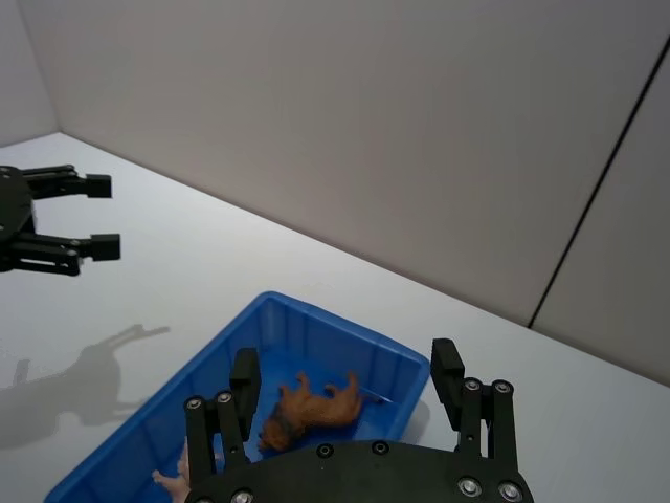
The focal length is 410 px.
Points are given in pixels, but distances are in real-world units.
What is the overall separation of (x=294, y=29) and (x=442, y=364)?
44.3cm

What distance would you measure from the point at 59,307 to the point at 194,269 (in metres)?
0.155

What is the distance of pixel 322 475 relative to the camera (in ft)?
0.346

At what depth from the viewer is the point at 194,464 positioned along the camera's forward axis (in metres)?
0.127

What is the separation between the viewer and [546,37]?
1.150 feet

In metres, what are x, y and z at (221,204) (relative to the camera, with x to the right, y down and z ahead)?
(-0.180, -0.076, 0.665)

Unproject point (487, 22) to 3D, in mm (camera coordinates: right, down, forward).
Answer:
(139, -207, 369)

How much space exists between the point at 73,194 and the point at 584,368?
20.60 inches

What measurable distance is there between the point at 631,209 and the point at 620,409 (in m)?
0.198

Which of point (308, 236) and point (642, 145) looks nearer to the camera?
point (642, 145)

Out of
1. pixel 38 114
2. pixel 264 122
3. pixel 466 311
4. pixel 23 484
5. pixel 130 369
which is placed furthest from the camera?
pixel 38 114

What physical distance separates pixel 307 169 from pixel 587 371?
1.352ft

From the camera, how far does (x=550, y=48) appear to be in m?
0.353

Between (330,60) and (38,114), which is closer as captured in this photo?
(330,60)

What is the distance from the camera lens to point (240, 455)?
126 millimetres

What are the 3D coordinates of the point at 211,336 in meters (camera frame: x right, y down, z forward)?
(-0.133, 0.093, 0.453)

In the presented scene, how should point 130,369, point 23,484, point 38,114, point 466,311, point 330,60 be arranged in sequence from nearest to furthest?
point 23,484, point 130,369, point 330,60, point 466,311, point 38,114

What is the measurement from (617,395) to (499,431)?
379 mm

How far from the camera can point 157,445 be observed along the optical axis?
0.319 meters

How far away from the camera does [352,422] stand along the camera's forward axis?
356 millimetres

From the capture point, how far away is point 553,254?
43.6 cm

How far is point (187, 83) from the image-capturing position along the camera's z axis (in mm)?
607

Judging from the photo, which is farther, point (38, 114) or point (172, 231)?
point (38, 114)
